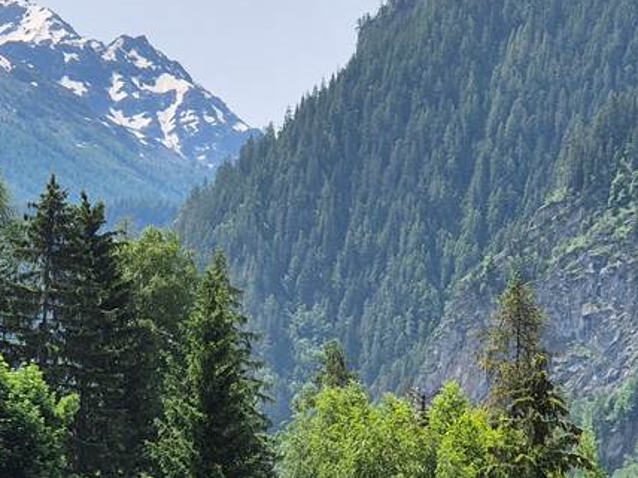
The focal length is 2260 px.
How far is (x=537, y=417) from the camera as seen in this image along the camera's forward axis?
249ft

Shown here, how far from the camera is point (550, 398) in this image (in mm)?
76907

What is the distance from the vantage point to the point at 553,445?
249 feet

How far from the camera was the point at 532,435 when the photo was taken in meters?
76.0

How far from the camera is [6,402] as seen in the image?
78.2 m
